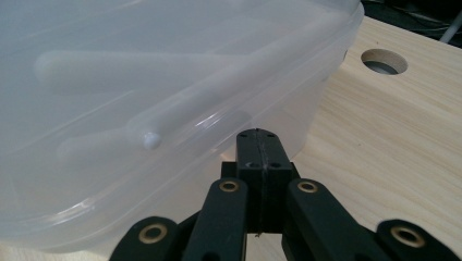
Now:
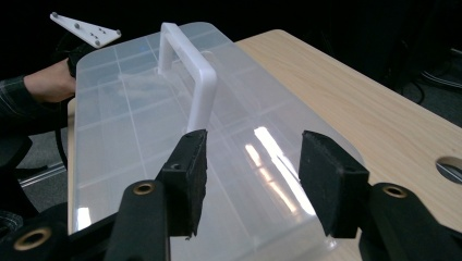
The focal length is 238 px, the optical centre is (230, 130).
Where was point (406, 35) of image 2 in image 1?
out of view
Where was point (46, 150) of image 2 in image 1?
out of view
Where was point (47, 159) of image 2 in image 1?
out of view
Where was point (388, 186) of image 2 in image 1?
on the gripper
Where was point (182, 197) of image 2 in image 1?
on the gripper
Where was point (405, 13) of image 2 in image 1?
out of view
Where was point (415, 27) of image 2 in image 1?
out of view
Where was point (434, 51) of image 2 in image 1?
out of view
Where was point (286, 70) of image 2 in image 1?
out of view
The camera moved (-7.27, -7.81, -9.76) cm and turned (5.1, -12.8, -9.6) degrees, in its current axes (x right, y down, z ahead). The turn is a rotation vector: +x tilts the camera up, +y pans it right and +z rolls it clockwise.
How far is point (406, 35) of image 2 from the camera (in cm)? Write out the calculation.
In image 1: out of view, so can't triangulate
Depth ≈ 113.7 cm
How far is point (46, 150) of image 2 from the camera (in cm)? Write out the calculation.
In image 1: out of view, so can't triangulate
Depth ≈ 135.4 cm
